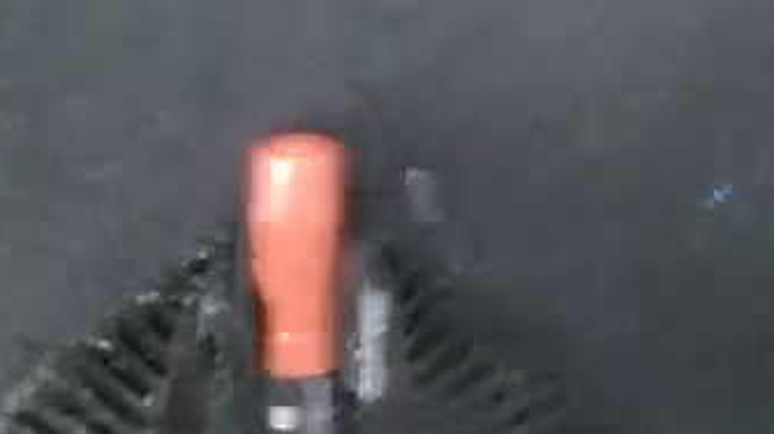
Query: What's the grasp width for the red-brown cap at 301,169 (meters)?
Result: 0.010 meters
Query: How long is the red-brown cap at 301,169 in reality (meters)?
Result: 0.028 meters
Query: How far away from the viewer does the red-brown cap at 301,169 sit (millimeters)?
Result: 117 millimeters
